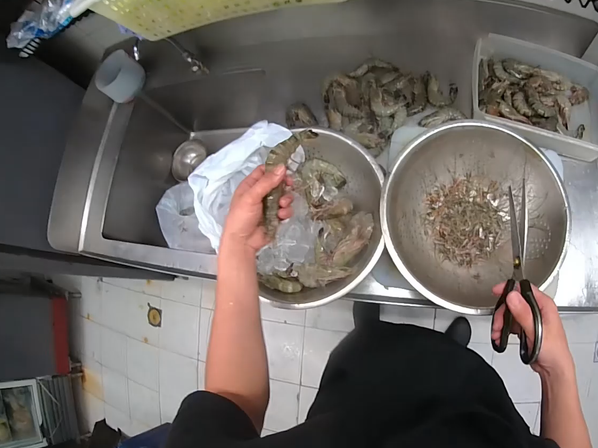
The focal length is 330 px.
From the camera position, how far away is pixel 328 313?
59.35 inches

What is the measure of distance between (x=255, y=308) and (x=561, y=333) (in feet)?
1.399

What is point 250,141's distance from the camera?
586 millimetres

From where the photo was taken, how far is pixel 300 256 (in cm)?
62.5

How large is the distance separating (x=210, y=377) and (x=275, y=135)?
0.420 metres

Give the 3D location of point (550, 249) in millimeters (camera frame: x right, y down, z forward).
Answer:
(434, 42, 446)

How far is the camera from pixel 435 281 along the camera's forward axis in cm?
53.6

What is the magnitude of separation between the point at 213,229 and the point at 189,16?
15.63 inches

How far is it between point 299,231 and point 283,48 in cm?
51.7

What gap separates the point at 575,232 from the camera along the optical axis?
1.733ft

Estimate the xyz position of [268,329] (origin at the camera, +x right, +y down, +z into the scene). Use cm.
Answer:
(-16.3, 53.1, 159.7)

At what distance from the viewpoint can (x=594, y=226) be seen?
0.500 m

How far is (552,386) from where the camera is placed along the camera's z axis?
0.949 feet

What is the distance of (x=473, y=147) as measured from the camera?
1.791 feet

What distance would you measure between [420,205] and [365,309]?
96.4 centimetres

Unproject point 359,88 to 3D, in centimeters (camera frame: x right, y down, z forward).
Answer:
(13.4, -32.2, 71.7)

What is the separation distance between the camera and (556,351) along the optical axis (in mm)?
284
